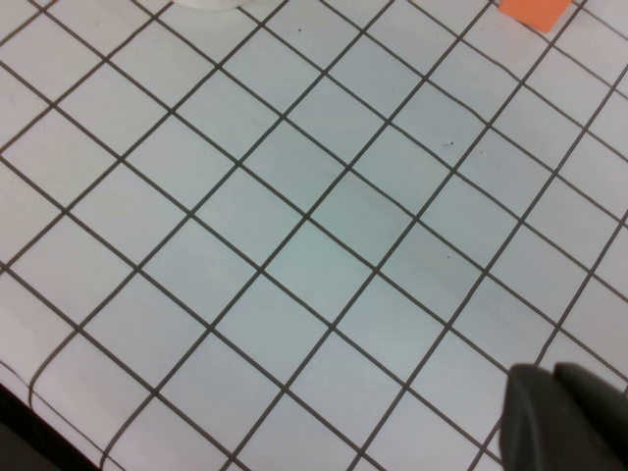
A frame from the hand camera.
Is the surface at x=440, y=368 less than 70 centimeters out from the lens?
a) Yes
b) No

a)

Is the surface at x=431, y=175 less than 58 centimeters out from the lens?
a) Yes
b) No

a)

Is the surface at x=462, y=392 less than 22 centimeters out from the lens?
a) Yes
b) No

b)

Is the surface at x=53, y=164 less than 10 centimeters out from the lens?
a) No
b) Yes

a)

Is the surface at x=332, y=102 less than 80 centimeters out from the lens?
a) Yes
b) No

a)

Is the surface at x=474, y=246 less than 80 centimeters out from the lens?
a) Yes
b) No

a)

